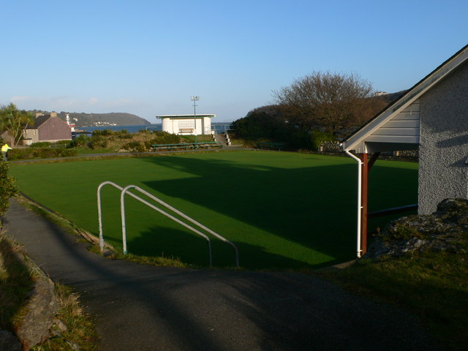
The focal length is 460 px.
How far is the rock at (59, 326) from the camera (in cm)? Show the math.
Endpoints: (58, 318), (58, 336)
Real size ~ 15.4 cm
Apparent size = 336 - 318 = 18 px
Distance = focal length * real size / apparent size = 460 * 15.4 / 18 = 393.6 cm
